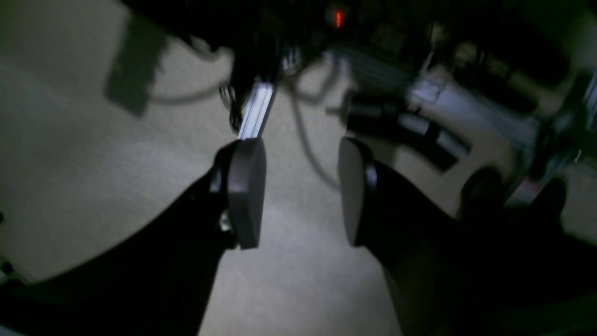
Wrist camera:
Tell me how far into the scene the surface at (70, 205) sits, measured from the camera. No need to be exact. 28 cm
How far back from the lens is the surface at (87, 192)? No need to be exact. 27 cm
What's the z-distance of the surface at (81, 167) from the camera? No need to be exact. 25 cm
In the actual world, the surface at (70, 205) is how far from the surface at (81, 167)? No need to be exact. 6 cm
